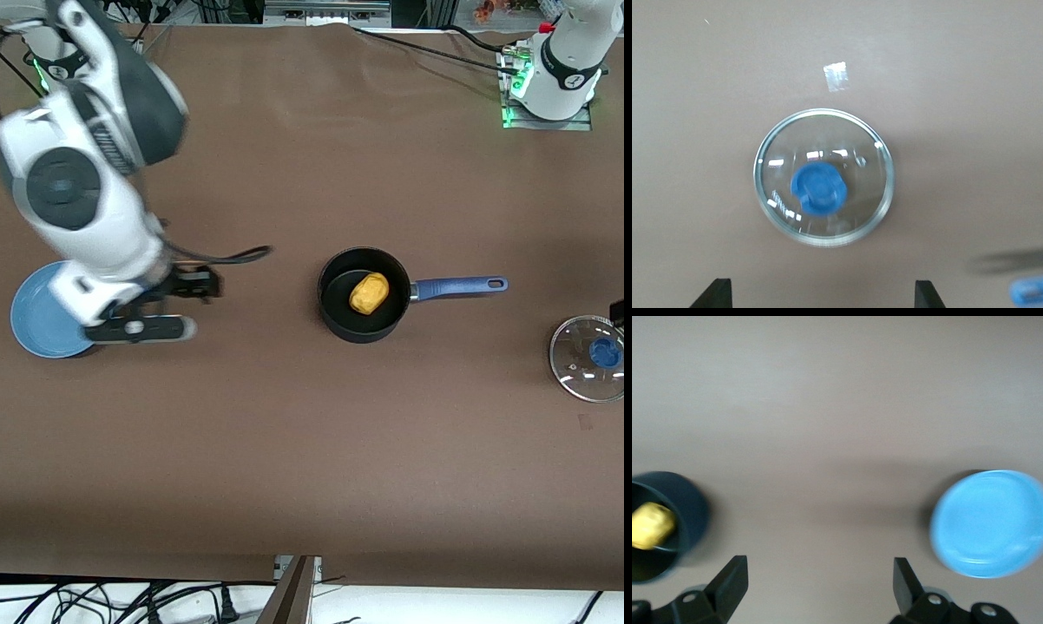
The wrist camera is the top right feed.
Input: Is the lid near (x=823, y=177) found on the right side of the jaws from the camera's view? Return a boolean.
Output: False
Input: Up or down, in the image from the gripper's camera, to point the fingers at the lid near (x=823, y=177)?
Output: up
